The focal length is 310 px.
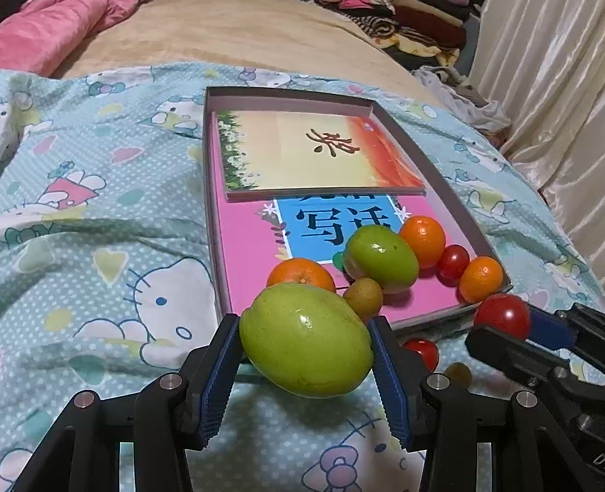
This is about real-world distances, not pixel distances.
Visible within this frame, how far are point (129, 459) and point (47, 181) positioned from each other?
23.4 centimetres

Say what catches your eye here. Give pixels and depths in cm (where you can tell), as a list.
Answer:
- curtain (588, 77)
- shallow box (454, 196): 27.5 cm
- small brownish fruit (457, 372)
- green mango (307, 339): 9.5 cm
- booklet (314, 159): 28.7 cm

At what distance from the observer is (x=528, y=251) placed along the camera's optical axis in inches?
12.31

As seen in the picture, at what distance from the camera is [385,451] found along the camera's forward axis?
0.150 metres

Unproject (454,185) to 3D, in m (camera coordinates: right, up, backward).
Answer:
(0.180, 0.072, -0.328)

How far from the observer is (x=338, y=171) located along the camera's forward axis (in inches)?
11.13

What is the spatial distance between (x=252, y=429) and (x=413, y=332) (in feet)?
0.397

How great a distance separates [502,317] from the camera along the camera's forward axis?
118 mm

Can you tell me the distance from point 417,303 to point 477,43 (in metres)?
1.869

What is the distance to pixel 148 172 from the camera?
0.232 m

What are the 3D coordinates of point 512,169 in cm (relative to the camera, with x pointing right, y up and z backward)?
(35.6, 13.0, -42.2)

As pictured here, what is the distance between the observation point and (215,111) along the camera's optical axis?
310mm

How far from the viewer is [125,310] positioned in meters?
0.167

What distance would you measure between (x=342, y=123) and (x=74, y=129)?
0.313 m

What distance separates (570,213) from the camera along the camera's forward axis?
1.041 meters

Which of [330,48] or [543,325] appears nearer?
[543,325]

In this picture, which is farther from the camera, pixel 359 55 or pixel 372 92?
pixel 359 55

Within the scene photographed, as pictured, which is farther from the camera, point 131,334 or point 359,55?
point 359,55
